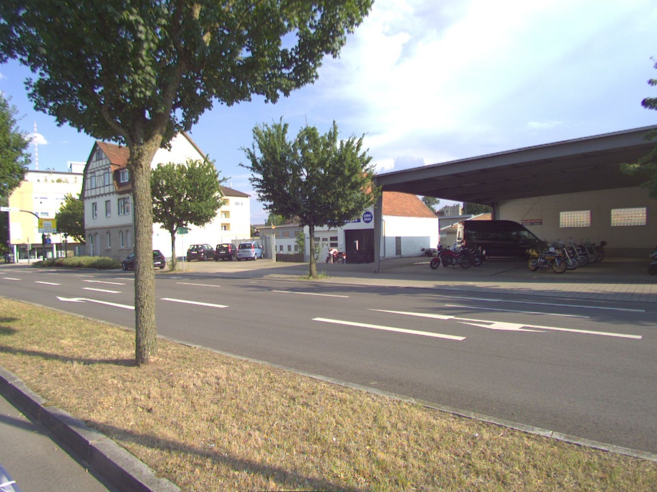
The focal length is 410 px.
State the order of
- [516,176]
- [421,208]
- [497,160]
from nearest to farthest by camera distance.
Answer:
[497,160], [516,176], [421,208]

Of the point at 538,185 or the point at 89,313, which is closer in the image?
the point at 89,313

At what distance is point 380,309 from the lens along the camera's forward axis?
9.91m

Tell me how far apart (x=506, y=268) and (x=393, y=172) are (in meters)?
8.12

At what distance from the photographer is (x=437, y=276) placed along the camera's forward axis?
18.7 meters

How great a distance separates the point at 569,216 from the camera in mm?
33392

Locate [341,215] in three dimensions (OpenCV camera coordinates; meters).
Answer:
(0.55, -1.37, 18.71)

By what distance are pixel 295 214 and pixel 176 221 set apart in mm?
10487

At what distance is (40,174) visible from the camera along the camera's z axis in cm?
6508

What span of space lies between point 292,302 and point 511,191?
22232 mm

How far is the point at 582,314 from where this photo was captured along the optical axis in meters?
9.00

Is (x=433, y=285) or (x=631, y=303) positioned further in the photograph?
(x=433, y=285)

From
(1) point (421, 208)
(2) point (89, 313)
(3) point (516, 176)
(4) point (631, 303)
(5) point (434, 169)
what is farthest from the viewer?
(1) point (421, 208)

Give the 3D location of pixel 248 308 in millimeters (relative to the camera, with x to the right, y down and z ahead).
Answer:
(-2012, 1530, 10139)

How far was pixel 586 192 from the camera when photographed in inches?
1283

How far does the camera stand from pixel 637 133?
1492cm

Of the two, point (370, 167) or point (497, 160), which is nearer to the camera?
point (497, 160)

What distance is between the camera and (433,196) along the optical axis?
87.1 feet

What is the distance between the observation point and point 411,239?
36366 millimetres

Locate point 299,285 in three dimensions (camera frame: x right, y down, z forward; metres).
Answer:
(-1.19, 1.56, 16.82)

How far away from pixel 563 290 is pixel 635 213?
2318cm

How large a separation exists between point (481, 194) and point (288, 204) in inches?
629

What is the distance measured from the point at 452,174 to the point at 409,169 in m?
1.99
